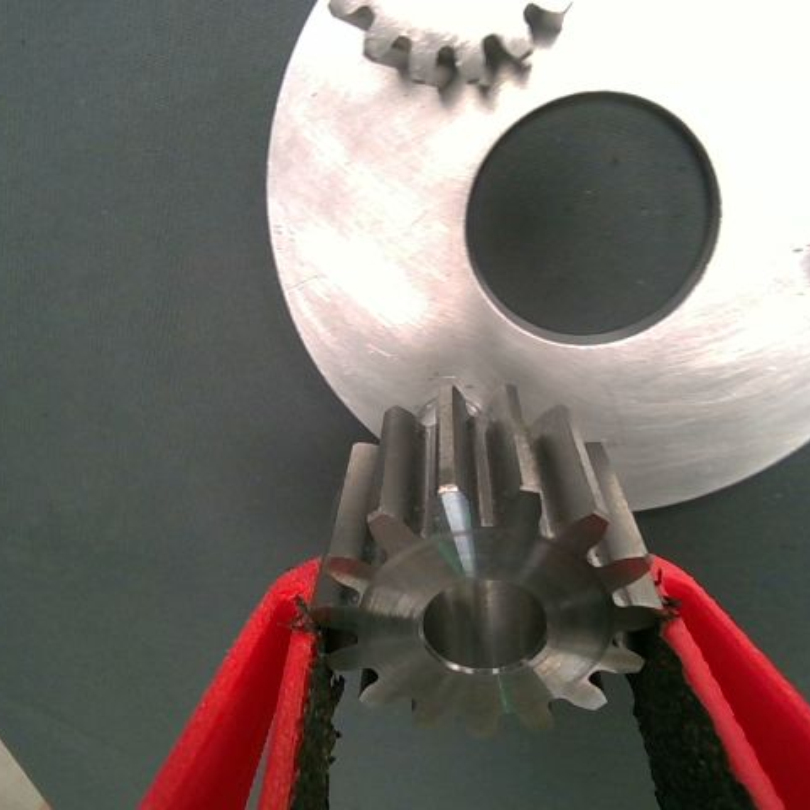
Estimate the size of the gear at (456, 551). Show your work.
True size ≈ 4.1 cm
Edges: (336, 521), (660, 602)
Size in pixels = √((660 − 336)² + (602 − 521)²) = 334 px
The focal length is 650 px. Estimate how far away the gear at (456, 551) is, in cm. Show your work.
Distance = focal length × true size ÷ size in pixels = 650 × 4.1 ÷ 334 = 8.0 cm
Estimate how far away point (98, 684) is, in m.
0.22
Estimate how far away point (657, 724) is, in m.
0.08
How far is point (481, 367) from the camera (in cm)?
14.6
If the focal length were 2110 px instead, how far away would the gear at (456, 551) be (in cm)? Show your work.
Distance = focal length × true size ÷ size in pixels = 2110 × 4.1 ÷ 334 = 25.9 cm
